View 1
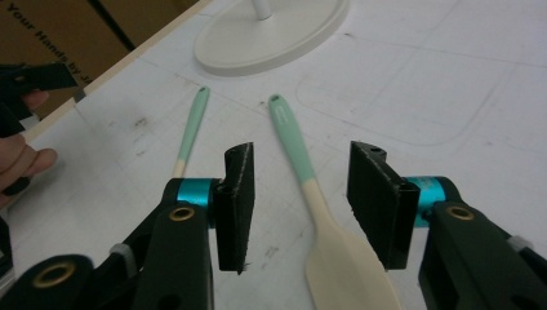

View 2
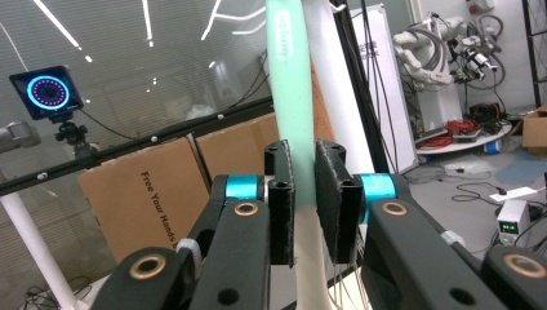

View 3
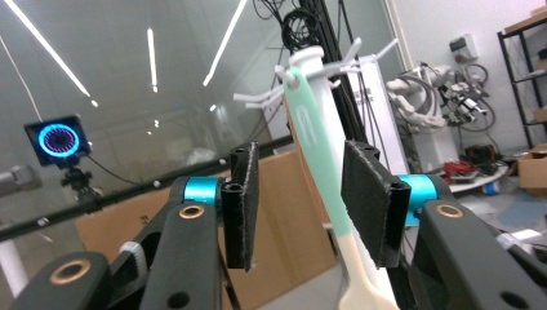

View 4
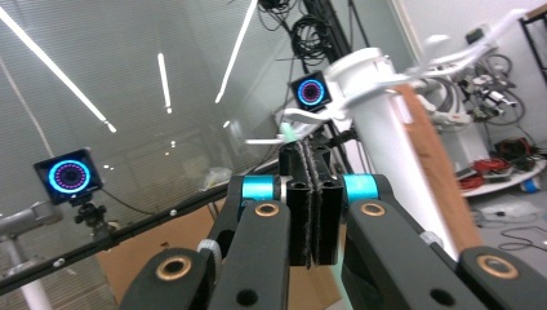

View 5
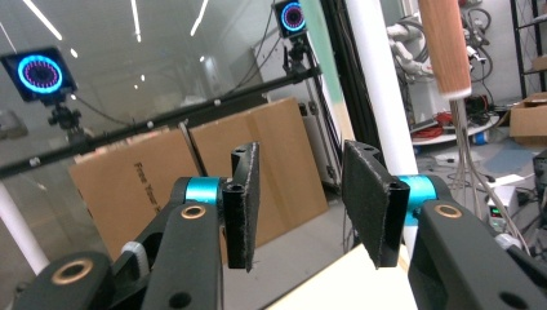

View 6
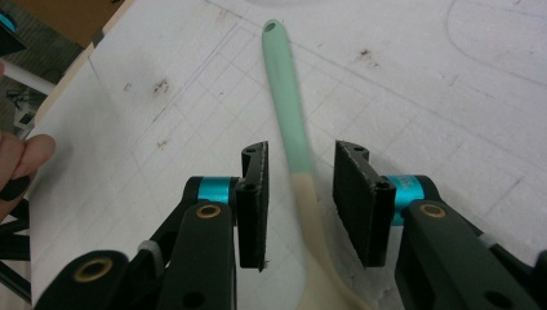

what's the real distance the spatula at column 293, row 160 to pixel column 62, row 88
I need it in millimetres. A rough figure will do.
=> 413 mm.
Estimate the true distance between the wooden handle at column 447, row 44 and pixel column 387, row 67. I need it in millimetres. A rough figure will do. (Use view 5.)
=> 36 mm.
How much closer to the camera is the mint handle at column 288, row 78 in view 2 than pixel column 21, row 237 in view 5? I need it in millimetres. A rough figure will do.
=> 1510 mm.
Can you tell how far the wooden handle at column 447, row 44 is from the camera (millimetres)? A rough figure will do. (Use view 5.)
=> 166 mm.
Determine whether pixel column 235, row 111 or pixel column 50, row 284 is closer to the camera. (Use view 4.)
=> Pixel column 50, row 284.
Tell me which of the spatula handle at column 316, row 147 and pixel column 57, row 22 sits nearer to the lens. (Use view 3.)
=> The spatula handle at column 316, row 147.
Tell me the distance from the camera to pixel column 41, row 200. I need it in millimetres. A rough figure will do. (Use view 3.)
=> 2030 mm.
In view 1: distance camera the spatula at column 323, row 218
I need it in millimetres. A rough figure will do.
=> 176 mm.
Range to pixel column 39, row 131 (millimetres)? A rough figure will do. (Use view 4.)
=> 2062 mm.
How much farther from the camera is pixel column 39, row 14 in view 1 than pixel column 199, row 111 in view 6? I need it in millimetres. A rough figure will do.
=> 1220 mm.
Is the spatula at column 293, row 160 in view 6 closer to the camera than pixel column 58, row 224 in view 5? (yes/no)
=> Yes.
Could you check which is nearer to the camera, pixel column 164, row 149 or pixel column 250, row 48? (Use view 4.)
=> Pixel column 164, row 149.
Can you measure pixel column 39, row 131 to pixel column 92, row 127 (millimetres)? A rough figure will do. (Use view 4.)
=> 336 mm.
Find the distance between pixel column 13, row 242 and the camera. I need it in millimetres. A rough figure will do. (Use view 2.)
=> 2028 mm.
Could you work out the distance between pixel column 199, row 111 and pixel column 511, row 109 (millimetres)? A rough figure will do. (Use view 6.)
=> 156 mm.
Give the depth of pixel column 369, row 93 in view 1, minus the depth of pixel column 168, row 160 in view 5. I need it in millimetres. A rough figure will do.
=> -1439 mm.
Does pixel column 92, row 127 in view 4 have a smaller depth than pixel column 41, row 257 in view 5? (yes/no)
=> No.
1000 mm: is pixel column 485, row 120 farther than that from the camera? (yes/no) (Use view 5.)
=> Yes.
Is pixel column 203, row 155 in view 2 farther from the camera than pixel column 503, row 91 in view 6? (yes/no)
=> Yes.
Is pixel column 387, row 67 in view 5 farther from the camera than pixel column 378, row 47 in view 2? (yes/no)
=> No.
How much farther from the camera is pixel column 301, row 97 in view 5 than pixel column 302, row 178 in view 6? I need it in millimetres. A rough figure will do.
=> 2001 mm.
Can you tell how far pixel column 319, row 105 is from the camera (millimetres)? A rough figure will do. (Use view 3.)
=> 190 mm.
